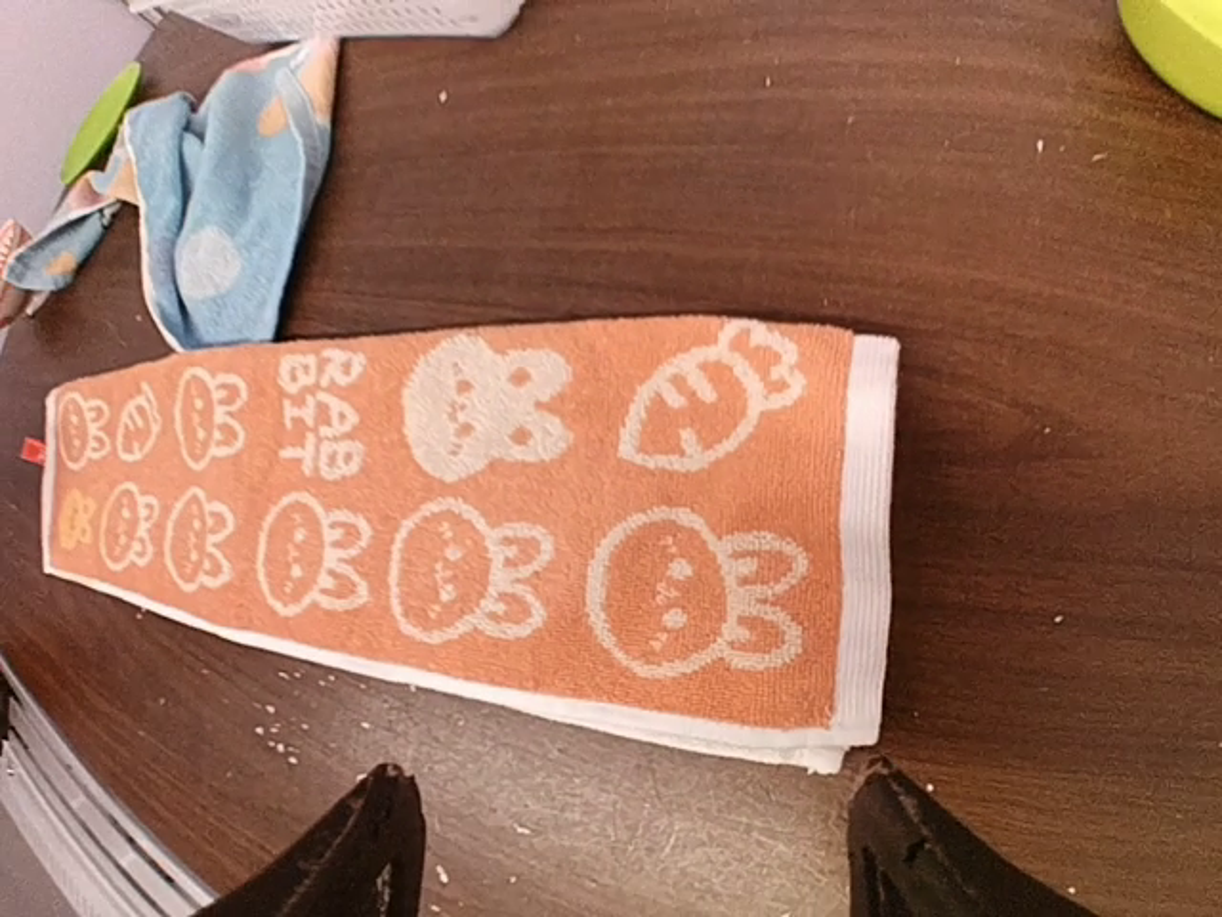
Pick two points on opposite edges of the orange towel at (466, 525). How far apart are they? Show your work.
True span ≈ 12.1 cm
Endpoints: (453, 691), (483, 330)
Span in pixels = √((483 - 453)² + (691 - 330)²) = 362 px
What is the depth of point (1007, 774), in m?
0.15
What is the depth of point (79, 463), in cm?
31.2
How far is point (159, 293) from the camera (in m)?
0.29
